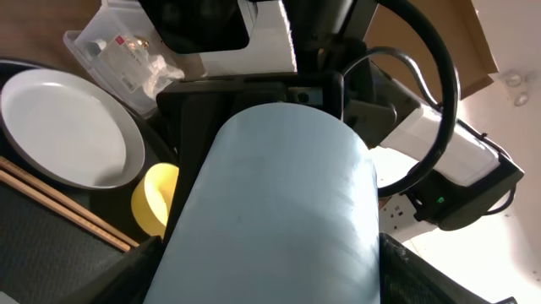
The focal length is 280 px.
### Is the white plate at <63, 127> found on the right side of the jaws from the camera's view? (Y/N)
N.

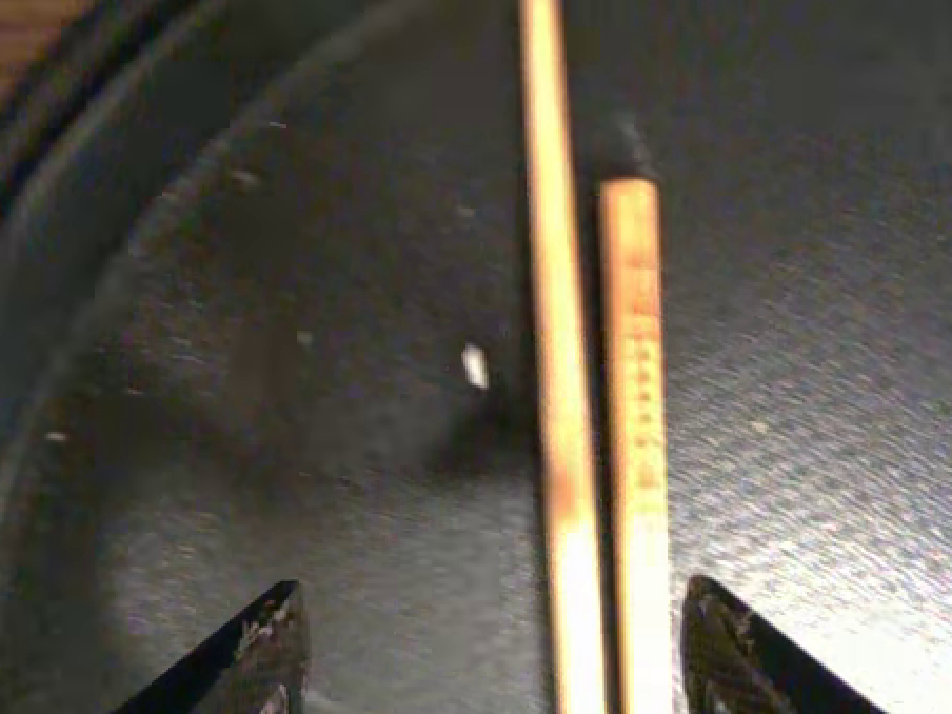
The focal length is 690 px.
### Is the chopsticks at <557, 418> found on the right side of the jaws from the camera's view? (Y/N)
Y.

